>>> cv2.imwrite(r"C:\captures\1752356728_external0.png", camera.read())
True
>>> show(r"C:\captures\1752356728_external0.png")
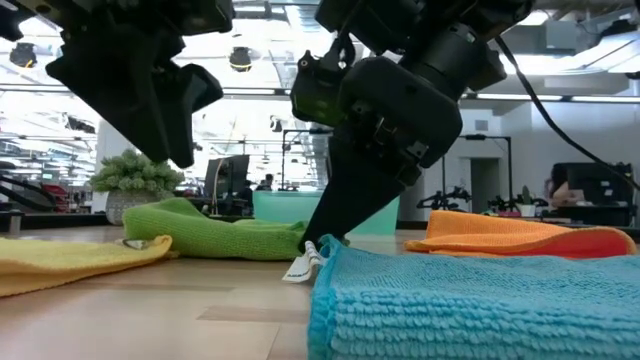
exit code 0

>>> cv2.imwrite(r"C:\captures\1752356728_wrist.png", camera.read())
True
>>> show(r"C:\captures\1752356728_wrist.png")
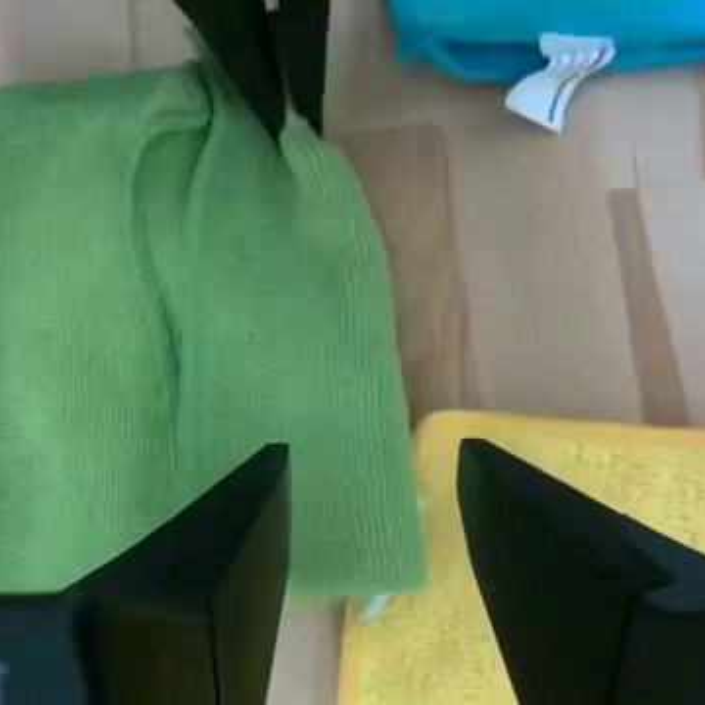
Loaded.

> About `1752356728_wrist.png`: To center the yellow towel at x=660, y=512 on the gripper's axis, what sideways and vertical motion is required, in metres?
Jog 0.082 m right and 0.039 m down.
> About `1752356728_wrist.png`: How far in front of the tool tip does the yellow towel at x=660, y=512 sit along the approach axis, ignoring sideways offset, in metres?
0.046 m.
